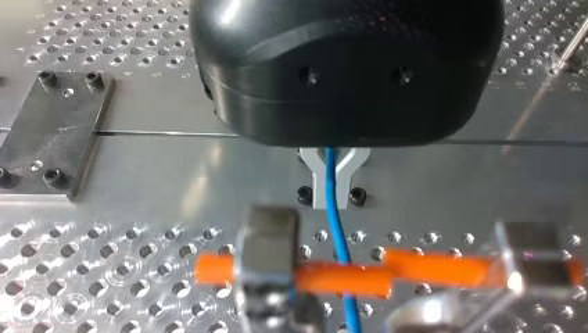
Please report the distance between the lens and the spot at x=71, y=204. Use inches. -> About 9.2 inches
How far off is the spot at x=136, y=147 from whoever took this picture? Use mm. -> About 259 millimetres
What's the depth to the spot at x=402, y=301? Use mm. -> About 209 millimetres
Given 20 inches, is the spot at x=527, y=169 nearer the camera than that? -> Yes
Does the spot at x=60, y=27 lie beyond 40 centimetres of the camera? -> No
